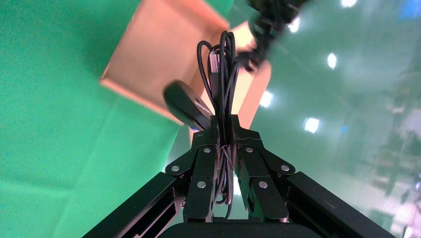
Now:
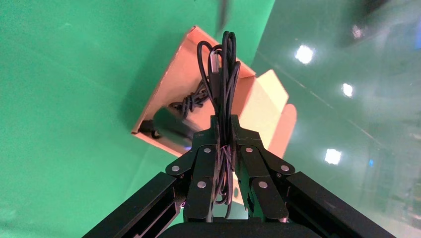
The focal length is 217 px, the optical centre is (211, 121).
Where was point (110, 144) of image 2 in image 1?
[77, 90]
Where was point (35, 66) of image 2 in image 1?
out of view
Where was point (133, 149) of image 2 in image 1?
[102, 97]
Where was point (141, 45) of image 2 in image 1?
out of view
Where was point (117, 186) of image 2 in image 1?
[87, 133]
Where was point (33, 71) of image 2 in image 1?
out of view
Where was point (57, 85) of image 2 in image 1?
[11, 22]
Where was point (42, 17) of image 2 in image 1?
out of view
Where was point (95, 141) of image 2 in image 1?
[60, 86]
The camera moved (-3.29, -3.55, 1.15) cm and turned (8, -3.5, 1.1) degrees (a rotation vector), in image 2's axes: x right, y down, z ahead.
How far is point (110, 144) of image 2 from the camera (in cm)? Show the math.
In image 1: (77, 90)
Lens distortion: small
Corrected for the turn = (77, 90) rotated by (-8, 3.5, -1.1) degrees = (96, 123)
Shift in y = 123 - 144 = -21 px
Pixels from centre = 123 - 121 = 2 px
Depth = (focal length · move down - pixels from centre · move ahead) / shift = (217 · (-3.55) - 2 · 1.15) / (-21) = (-770.35 - 2.3) / (-21) = -772.65 / (-21) = 36.8 cm
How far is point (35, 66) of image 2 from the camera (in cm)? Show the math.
In image 1: out of view, so can't triangulate
Depth by eye ≈ 32.4 cm
